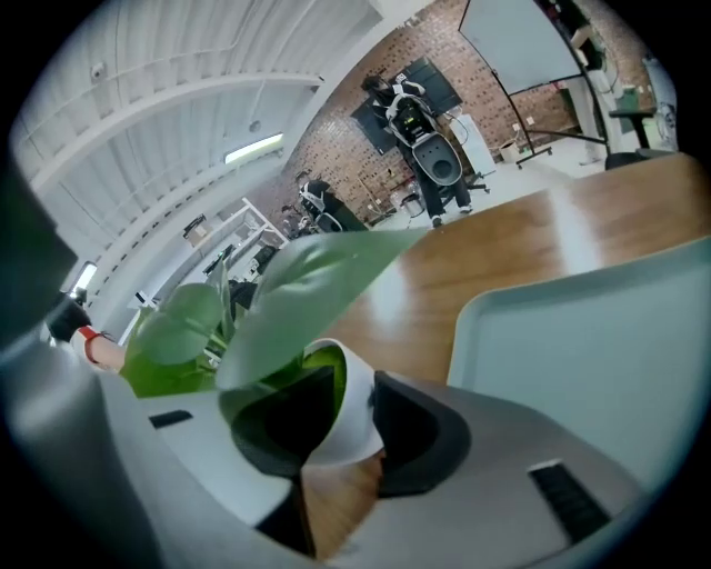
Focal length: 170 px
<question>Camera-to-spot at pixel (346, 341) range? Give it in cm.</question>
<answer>I'd say 27 cm.</answer>
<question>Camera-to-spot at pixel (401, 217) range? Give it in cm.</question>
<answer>I'd say 283 cm.</answer>
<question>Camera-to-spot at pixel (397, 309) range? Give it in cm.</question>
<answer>I'd say 25 cm.</answer>
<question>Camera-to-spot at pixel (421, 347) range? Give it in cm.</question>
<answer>I'd say 18 cm.</answer>
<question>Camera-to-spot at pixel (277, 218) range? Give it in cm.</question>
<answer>I'd say 499 cm.</answer>
